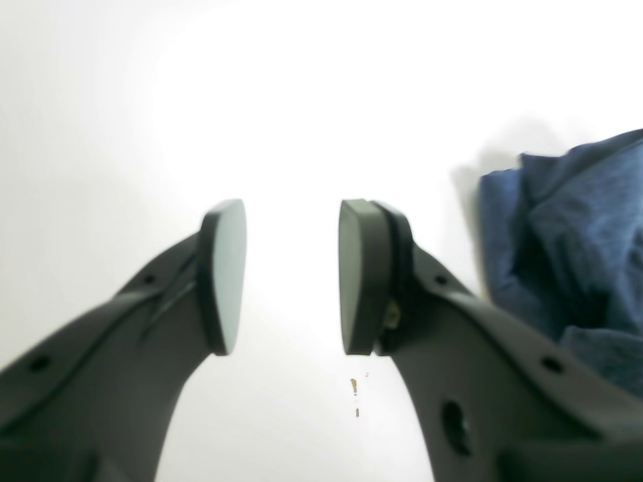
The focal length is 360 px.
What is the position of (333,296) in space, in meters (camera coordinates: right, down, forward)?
(0.008, 0.039, 0.251)

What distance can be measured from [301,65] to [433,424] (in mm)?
288

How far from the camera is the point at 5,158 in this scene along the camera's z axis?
0.22 metres

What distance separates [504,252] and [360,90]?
0.575 ft

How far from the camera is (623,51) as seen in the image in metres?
0.42

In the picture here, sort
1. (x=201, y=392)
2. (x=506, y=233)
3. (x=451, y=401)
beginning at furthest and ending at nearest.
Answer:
(x=506, y=233) > (x=201, y=392) > (x=451, y=401)

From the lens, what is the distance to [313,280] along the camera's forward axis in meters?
0.25

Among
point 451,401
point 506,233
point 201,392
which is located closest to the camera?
point 451,401

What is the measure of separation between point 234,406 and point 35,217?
168mm

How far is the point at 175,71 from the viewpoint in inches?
10.53

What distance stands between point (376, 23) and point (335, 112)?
110mm

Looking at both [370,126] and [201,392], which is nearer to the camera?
[201,392]

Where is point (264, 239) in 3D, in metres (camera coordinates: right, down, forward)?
(-0.040, -0.001, 0.249)

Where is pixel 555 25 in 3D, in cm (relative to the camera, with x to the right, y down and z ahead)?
(25.1, -23.3, 40.4)

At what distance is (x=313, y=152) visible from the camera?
279 mm

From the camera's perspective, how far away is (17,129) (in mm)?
225

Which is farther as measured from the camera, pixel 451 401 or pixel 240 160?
pixel 240 160

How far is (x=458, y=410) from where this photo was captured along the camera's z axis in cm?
7.5

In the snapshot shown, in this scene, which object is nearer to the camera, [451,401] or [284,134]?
[451,401]

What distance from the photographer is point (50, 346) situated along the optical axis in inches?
2.32

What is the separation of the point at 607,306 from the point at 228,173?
29.7cm

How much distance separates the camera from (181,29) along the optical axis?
0.28 meters

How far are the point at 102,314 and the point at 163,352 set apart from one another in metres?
0.02
